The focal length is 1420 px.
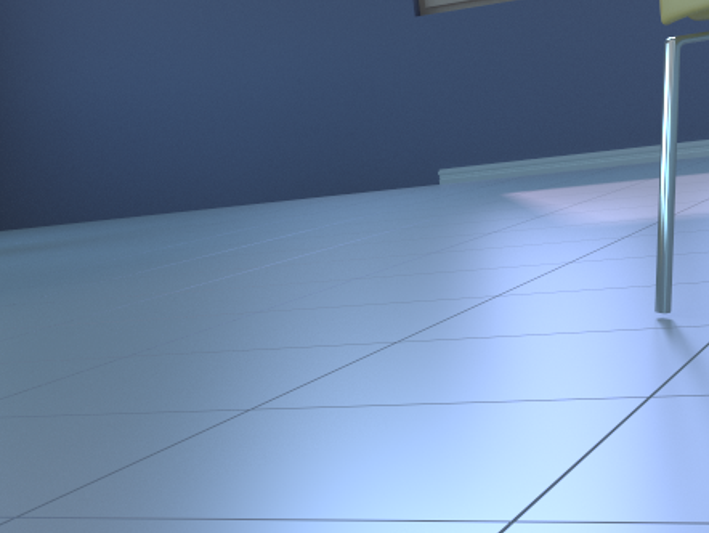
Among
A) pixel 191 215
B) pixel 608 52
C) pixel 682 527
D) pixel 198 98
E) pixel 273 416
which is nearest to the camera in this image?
pixel 682 527

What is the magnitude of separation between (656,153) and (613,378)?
14.4 feet

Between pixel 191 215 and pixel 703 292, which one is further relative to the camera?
pixel 191 215

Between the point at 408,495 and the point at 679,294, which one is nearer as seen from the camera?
the point at 408,495

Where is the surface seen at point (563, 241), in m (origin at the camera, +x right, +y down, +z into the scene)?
(0.40, -0.05, 2.70)

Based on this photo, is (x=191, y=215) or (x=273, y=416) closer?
(x=273, y=416)

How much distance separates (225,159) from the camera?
6420mm

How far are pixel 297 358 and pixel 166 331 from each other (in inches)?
18.5

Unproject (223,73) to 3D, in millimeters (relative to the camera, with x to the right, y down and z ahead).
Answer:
(-590, -872, 6362)

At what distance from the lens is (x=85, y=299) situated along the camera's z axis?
2754mm

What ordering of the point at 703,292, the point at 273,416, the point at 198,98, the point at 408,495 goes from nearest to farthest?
the point at 408,495 → the point at 273,416 → the point at 703,292 → the point at 198,98

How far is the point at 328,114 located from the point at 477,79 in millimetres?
706

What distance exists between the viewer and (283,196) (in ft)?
20.7

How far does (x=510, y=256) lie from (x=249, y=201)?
392 centimetres

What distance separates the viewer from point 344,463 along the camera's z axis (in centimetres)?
111

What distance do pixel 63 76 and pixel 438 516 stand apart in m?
6.08

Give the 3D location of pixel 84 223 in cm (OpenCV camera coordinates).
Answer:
(-126, -20, 660)

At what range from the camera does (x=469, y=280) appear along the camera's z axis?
225cm

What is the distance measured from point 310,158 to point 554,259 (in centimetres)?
389

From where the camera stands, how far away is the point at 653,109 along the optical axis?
18.3 feet

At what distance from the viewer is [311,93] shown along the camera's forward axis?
6185 mm

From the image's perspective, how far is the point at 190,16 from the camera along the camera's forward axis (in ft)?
21.0

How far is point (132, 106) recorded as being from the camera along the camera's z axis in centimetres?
660
